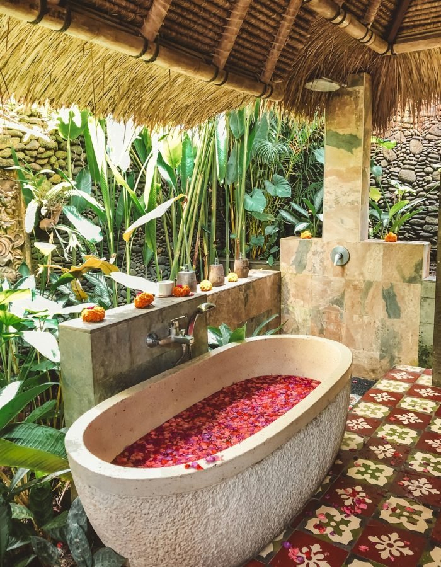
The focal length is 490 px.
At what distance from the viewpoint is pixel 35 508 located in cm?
226

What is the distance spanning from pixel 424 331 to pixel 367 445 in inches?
57.8

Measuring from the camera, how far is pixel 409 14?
3.19m

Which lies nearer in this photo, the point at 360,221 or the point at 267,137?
the point at 360,221

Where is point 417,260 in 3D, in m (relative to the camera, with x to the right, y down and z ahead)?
(1.58, -0.18, 3.96)

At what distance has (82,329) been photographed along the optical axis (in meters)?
2.33

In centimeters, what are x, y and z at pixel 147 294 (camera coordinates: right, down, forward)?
(-40, 6, 271)

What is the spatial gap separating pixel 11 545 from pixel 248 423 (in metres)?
1.21

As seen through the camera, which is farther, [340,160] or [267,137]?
[267,137]

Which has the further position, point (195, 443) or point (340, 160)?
point (340, 160)

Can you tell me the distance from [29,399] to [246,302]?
2415 millimetres

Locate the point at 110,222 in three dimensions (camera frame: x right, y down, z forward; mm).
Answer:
(-830, -459, 3725)

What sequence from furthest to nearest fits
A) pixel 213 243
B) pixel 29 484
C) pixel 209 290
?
pixel 213 243 > pixel 209 290 > pixel 29 484

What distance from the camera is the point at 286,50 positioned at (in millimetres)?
3006

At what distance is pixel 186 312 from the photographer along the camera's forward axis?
2.95 meters

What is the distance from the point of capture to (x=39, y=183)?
12.8 feet

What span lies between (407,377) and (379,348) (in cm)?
40

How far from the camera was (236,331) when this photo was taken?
3.24m

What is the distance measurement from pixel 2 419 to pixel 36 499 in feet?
1.54

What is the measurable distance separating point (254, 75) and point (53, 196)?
1.80m

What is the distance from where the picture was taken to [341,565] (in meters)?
1.94

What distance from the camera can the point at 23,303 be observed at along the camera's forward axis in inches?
97.7

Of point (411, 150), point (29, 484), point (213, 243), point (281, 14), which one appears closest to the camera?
point (29, 484)
